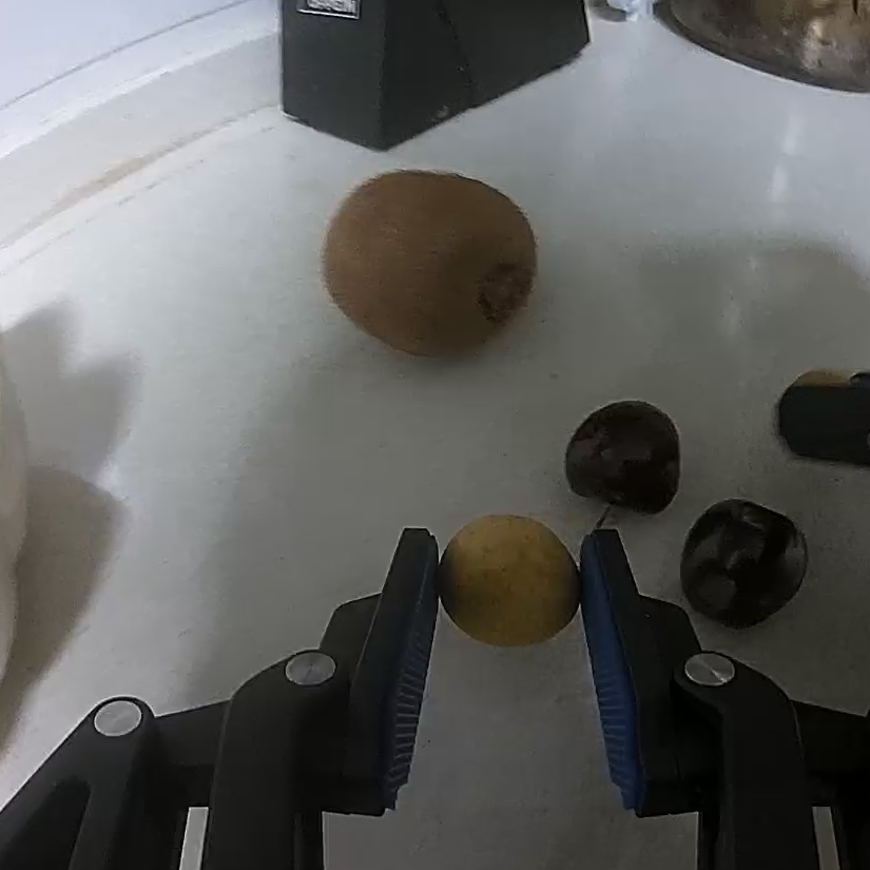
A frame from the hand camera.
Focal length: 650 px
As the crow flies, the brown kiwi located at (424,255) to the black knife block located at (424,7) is 0.157 meters.
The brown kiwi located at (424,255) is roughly 0.061 meters across.
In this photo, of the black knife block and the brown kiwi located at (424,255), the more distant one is the black knife block.
